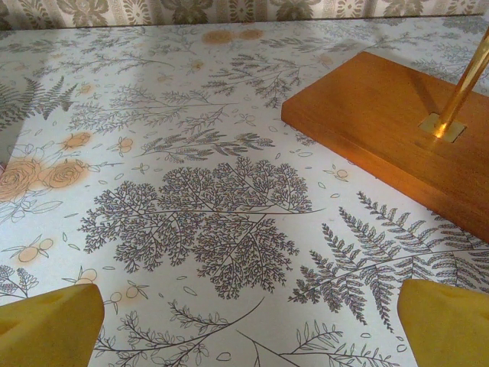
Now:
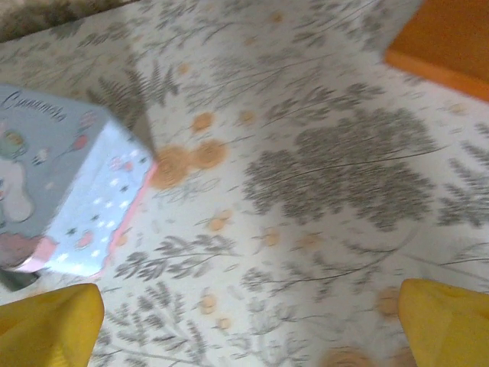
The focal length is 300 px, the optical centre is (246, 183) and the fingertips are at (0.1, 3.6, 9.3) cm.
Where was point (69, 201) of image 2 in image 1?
out of view
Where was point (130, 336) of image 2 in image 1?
out of view
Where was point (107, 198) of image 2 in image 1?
out of view
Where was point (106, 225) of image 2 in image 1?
out of view
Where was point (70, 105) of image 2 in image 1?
out of view
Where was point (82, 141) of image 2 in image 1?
out of view
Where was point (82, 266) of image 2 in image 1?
out of view
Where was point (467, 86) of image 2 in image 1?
[352, 152]
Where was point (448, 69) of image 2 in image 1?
[334, 135]
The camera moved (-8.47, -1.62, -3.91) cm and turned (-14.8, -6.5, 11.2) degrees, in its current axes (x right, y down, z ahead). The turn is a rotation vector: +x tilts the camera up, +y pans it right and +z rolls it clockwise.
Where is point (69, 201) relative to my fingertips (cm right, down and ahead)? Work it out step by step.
In image 1: out of view, so can't triangulate
Depth by eye ≈ 20.9 cm
Right of the camera ≈ -12.5 cm
Down from the camera ≈ 1.3 cm
Offset = (right, down, depth) - fingertips = (-12.5, 1.3, 20.9) - (0.1, 3.6, 9.3) = (-12.6, -2.3, 11.6) cm
Between the fingers? no
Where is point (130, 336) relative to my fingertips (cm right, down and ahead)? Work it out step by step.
In image 1: out of view, so can't triangulate
Depth by eye ≈ 22.9 cm
Right of the camera ≈ -9.0 cm
Down from the camera ≈ 11.9 cm
Offset = (right, down, depth) - fingertips = (-9.0, 11.9, 22.9) - (0.1, 3.6, 9.3) = (-9.1, 8.3, 13.6) cm
Between the fingers? no
